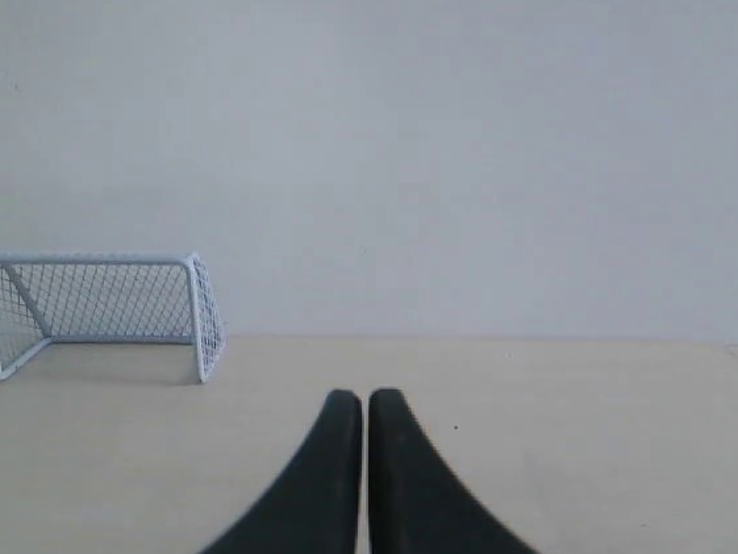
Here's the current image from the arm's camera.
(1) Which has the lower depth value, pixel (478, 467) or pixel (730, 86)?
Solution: Pixel (478, 467).
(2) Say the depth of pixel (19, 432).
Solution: ~54.8 cm.
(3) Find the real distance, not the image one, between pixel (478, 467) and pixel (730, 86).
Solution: ~41.7 cm.
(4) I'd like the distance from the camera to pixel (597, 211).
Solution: ~64.4 cm.
